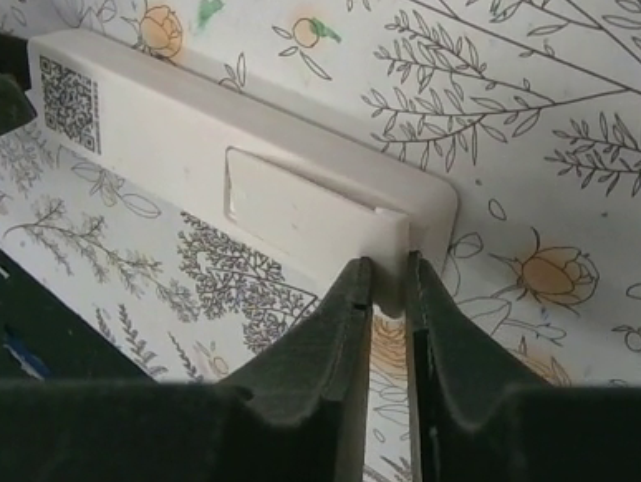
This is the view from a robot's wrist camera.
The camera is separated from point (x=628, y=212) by 13.9 cm.
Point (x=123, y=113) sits 19.7 cm from the camera.
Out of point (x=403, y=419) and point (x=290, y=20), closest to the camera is point (x=290, y=20).
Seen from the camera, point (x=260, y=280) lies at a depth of 22.6 cm.
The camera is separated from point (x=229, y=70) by 19.5 cm.
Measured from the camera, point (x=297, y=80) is 18.1 cm away.
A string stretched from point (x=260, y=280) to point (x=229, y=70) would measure 7.1 cm.
